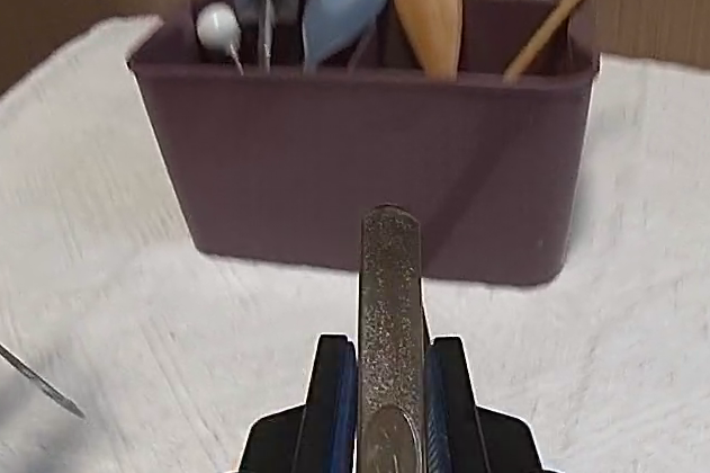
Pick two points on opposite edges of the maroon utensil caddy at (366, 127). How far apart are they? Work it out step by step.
Real span ≈ 17.7 cm
Edges: (147, 109), (582, 146)
Apparent span = sqrt((582 - 147)^2 + (146 - 109)^2) = 437 px
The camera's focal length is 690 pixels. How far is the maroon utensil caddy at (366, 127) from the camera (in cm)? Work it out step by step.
Depth = focal length * real span / apparent span = 690 * 17.7 / 437 = 27.9 cm
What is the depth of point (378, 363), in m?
0.12
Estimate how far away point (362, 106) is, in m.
0.25
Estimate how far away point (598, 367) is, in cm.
26.0
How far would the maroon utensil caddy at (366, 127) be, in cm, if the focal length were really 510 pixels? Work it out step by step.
Depth = focal length * real span / apparent span = 510 * 17.7 / 437 = 20.7 cm
